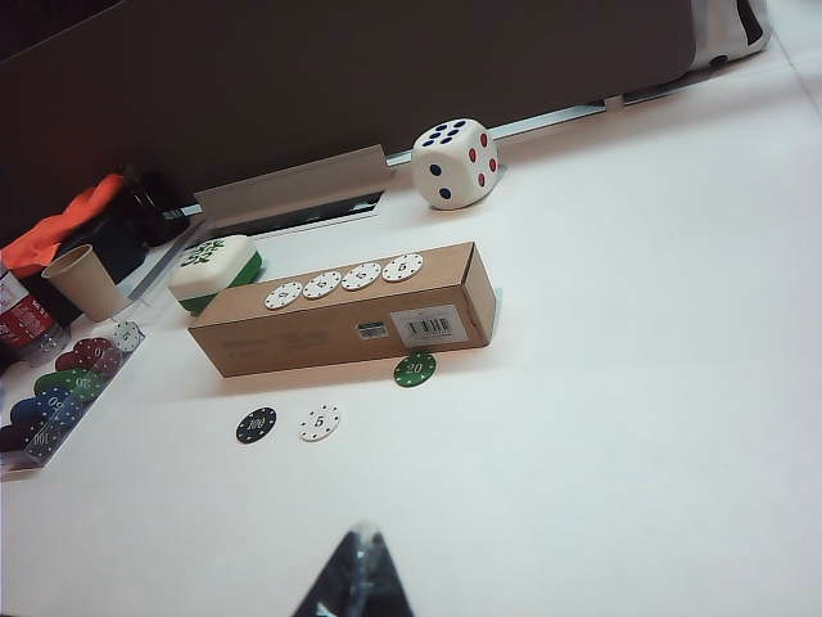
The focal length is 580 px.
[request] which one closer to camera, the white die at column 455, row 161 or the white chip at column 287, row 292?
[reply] The white chip
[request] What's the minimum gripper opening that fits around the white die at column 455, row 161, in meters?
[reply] Approximately 0.106 m
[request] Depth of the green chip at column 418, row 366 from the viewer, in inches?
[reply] Approximately 20.0 in
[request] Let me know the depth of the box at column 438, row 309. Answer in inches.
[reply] Approximately 19.0 in
